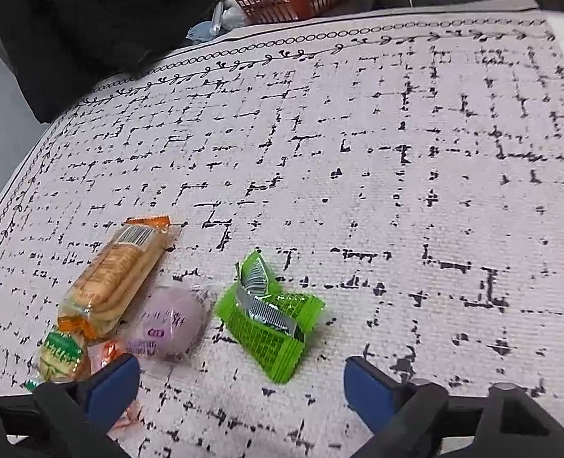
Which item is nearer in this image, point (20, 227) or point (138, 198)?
point (138, 198)

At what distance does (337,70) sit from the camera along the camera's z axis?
0.325m

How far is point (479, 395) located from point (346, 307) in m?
0.079

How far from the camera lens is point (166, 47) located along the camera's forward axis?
0.485m

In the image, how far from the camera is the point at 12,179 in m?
0.477

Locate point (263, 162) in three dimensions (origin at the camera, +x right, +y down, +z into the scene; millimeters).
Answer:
(-13, -49, 290)

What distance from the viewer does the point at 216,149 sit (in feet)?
1.060

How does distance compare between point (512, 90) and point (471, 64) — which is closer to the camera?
point (512, 90)

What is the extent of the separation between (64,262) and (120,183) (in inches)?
3.54

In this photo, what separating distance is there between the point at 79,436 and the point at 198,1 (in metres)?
0.594

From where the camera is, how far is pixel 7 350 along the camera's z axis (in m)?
0.281

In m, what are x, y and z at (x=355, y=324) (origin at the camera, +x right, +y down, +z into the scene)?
(0.036, 0.045, 0.186)

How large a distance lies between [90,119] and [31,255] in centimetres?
20.6

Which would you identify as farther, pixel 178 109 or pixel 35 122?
pixel 35 122

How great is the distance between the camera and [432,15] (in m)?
0.332

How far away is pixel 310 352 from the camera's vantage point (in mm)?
184

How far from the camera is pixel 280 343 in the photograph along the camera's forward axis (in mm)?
178

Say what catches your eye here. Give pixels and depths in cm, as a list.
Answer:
- bright green packet (270, 324): 17.8 cm
